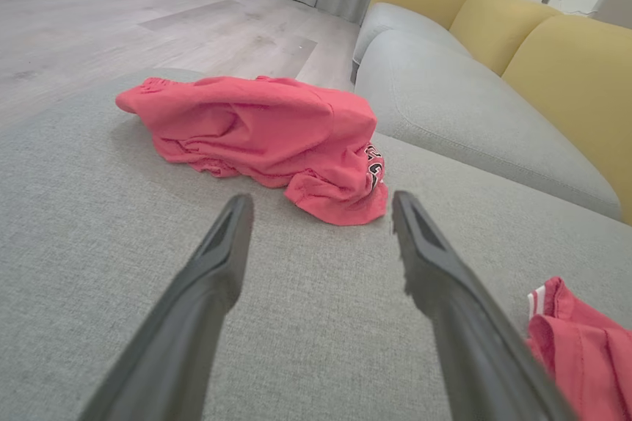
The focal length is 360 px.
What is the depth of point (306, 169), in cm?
28.3
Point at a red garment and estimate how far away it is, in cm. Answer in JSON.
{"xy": [276, 130], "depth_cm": 27.5}
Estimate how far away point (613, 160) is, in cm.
86.5
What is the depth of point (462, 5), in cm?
262.1
